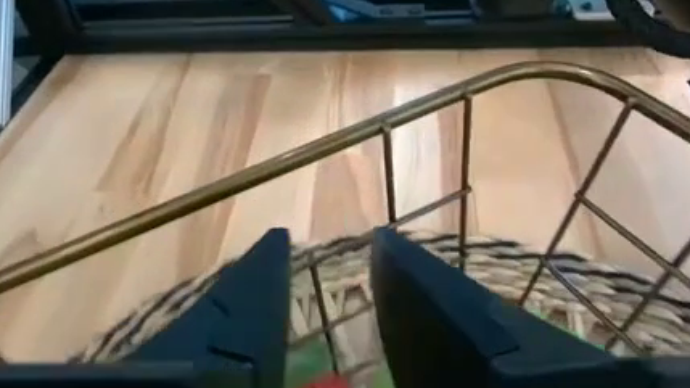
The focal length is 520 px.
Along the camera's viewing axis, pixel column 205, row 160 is 33.4 cm out.
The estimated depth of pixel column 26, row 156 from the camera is 34.7 cm.
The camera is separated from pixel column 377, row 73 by 39.2 cm.
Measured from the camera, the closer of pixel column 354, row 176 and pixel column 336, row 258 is pixel column 336, row 258.
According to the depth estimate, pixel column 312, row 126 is 35.3 cm from the camera.
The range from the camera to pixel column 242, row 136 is 35.0 cm.
